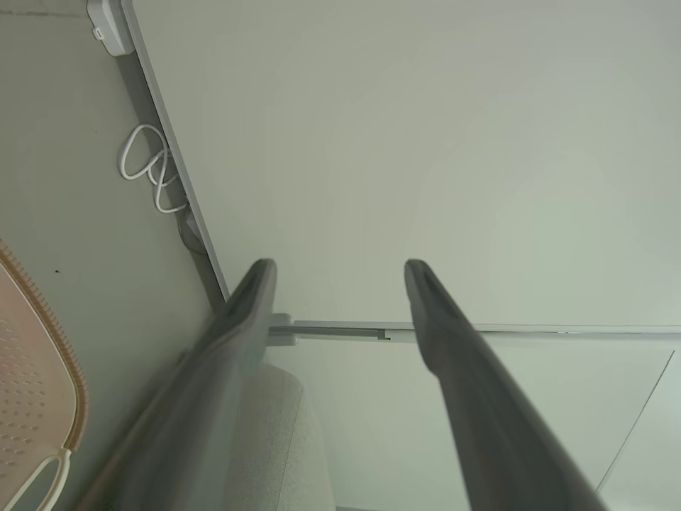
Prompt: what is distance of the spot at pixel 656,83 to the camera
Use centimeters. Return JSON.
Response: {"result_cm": 53.4}

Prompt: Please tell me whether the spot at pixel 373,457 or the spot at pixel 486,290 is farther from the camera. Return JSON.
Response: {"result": "spot at pixel 373,457"}

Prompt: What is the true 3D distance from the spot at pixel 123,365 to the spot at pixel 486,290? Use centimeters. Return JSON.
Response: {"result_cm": 79.2}

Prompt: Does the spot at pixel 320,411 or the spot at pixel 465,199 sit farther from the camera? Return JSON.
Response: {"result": "spot at pixel 320,411"}

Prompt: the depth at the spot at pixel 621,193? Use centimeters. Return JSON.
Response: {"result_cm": 64.7}

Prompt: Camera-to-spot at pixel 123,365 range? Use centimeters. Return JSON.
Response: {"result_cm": 67.2}

